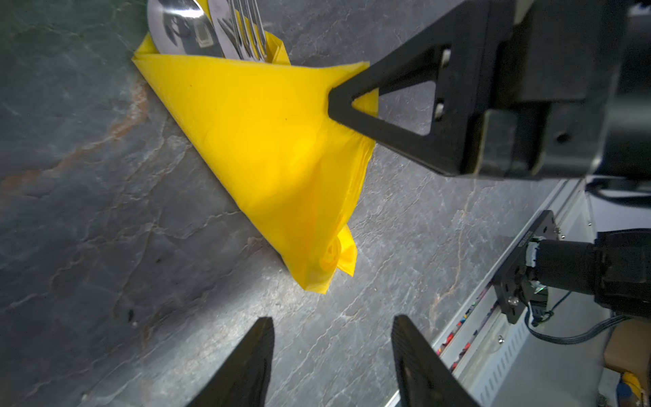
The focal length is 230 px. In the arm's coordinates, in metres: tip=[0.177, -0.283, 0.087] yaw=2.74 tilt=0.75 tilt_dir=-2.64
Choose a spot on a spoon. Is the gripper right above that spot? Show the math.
Spoon: pixel (181, 30)
Going straight down, the gripper lands at: (273, 289)
Error right in the image ≈ -0.060 m
Error up in the image ≈ 0.144 m
Image right, in the arm's axes = (cos(yaw), sin(yaw)) = (cos(2.74), sin(2.74)) = (-0.920, 0.391)
Image up, in the arm's axes = (-sin(yaw), cos(yaw)) = (-0.391, -0.920)
Move = error right · image right + error up · image up = -0.060 · (-0.920, 0.391) + 0.144 · (-0.391, -0.920) = (-0.001, -0.156) m
Target = tip + move = (0.177, -0.283) + (-0.001, -0.156) = (0.176, -0.439) m
Distance to move = √((-0.001)² + (-0.156)²) = 0.156 m
Lined up (within 0.02 m)? 0.156 ≥ 0.02, so no
